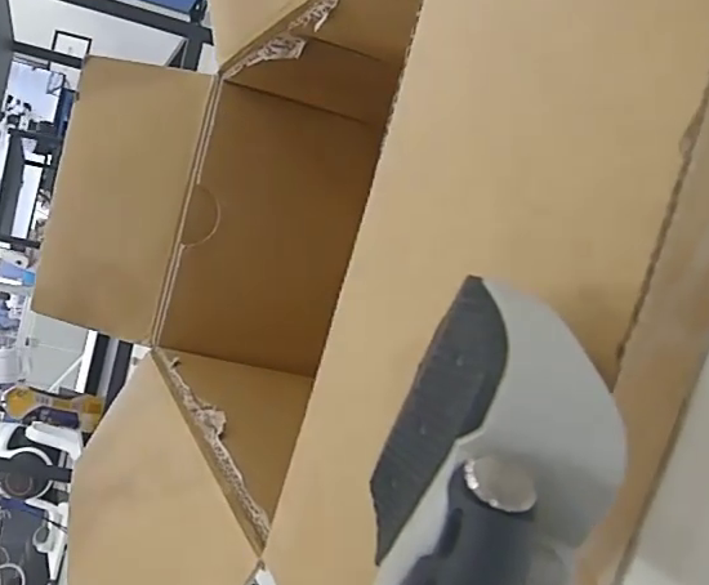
Of the spot at pixel [517, 570] and the spot at pixel [334, 177], the one sitting further away is the spot at pixel [334, 177].
Of the spot at pixel [417, 121] and the spot at pixel [116, 289], the one sitting further away is the spot at pixel [116, 289].
Of the spot at pixel [231, 324] and the spot at pixel [573, 443], the one sitting further away is the spot at pixel [231, 324].
In this image, the depth of the spot at pixel [337, 217] is roughly 0.54 m.
Going straight from the spot at pixel [517, 570] to the spot at pixel [337, 217] covers 0.47 m.
